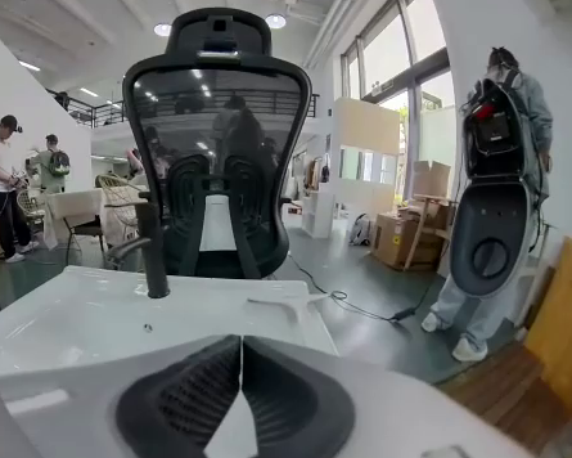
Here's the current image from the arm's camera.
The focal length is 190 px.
Operator: What's the depth to point (103, 232)?
[A] 95.5 cm
[B] 233.6 cm
[C] 365.3 cm
[D] 149.4 cm
Robot: A
Operator: What is the depth separation between point (336, 241) and point (343, 215), the farther of the two?
[A] 75.9 cm
[B] 45.2 cm
Robot: A
Operator: What distance separates point (103, 301) from the camera?
[A] 12.8 cm
[B] 50.2 cm
[C] 25.4 cm
Robot: C
Operator: Give the depth of point (181, 117) relative to the camera.
[A] 146.0 cm
[B] 79.5 cm
[C] 43.3 cm
Robot: C
Operator: So which is further, point (165, 205) or point (80, 196)?
[A] point (165, 205)
[B] point (80, 196)
Robot: B
